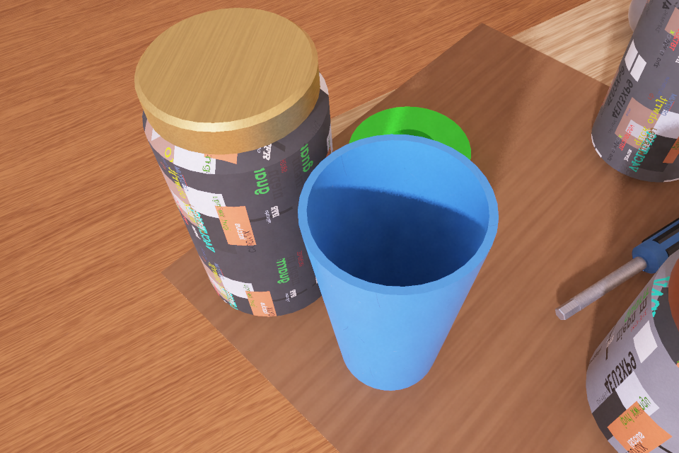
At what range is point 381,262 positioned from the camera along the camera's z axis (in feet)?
0.892

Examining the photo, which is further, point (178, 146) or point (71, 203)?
point (71, 203)

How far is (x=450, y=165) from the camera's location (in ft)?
0.701

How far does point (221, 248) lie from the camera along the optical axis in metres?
0.247

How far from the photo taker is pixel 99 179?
146.3 cm

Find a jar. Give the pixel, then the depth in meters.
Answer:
(240,147), 0.198 meters

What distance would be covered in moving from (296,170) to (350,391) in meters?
0.117

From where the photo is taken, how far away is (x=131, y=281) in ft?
4.232

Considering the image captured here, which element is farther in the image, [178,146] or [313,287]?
[313,287]

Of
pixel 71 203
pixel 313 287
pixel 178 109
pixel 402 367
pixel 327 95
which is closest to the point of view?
pixel 178 109

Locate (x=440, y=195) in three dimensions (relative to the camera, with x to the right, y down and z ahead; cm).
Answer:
(3.9, -1.2, 22.7)

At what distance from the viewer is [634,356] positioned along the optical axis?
218 mm

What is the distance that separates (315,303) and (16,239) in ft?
4.243

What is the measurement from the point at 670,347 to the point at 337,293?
0.367ft

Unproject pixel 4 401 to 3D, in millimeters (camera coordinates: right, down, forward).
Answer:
(-650, 340, 1146)

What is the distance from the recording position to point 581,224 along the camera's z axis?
325mm

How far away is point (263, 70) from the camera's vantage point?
20.4 cm

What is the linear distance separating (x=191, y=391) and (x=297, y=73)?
1.046 m
